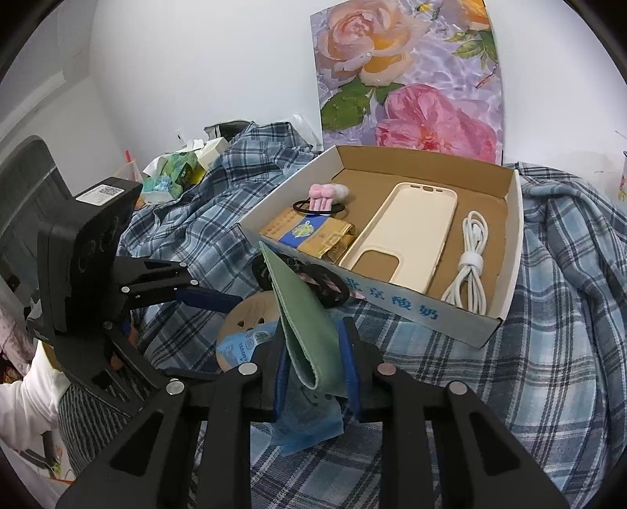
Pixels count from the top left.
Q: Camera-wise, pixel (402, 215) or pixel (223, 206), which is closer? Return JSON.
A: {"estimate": "pixel (402, 215)"}
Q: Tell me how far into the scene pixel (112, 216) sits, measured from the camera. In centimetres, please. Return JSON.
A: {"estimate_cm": 10.8}
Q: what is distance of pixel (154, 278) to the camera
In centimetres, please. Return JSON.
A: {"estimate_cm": 17.4}
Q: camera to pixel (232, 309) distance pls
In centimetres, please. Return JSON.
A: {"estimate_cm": 19.3}
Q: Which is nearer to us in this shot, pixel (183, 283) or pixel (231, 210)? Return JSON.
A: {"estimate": "pixel (183, 283)"}
